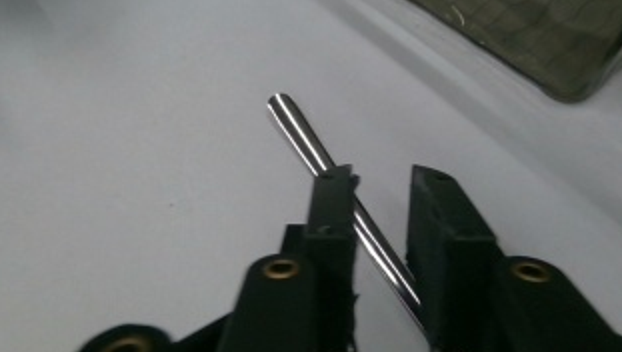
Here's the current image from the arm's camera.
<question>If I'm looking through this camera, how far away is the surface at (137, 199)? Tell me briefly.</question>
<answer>The depth of the surface at (137, 199) is 16.3cm.</answer>
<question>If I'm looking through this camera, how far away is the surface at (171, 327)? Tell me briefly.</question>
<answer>The depth of the surface at (171, 327) is 13.7cm.</answer>
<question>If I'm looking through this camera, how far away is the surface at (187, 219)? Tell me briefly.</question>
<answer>The depth of the surface at (187, 219) is 15.5cm.</answer>
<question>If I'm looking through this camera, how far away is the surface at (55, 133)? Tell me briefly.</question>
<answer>The depth of the surface at (55, 133) is 18.5cm.</answer>
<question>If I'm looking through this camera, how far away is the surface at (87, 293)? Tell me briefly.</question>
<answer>The depth of the surface at (87, 293) is 14.7cm.</answer>
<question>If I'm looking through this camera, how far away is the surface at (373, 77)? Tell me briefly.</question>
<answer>The depth of the surface at (373, 77) is 17.5cm.</answer>
